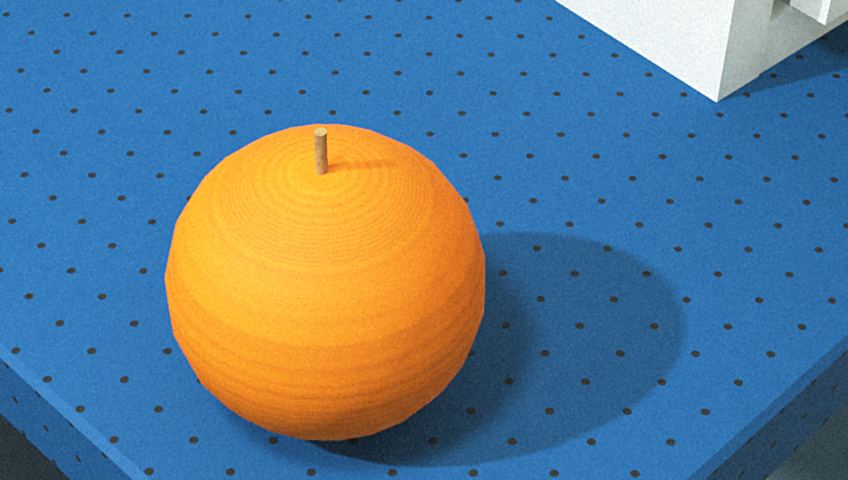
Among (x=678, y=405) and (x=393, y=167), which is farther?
(x=678, y=405)

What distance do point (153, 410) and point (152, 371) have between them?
0.46 inches

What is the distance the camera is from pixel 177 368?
1.200ft

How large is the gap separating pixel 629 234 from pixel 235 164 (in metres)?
0.114

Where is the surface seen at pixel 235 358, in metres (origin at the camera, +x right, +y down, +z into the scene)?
(-0.037, 0.023, 0.317)

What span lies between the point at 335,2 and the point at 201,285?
171mm

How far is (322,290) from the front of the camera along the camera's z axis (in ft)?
1.015

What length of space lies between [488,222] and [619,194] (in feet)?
0.116

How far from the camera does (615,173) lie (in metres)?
0.416

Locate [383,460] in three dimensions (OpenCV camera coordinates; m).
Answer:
(-0.009, 0.047, 0.347)

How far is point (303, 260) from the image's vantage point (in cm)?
31.0

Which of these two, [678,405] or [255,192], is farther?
[678,405]

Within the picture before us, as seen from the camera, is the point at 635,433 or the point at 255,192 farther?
the point at 635,433

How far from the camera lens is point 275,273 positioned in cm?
31.0

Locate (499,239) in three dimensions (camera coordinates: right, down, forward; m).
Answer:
(0.019, 0.000, 0.398)

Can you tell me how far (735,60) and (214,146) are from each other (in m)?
0.141

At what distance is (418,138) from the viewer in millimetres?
425

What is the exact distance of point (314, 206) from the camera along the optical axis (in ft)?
1.033

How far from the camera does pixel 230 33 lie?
458 mm

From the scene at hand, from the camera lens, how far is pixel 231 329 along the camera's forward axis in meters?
0.315

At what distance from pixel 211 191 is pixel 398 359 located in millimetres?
52
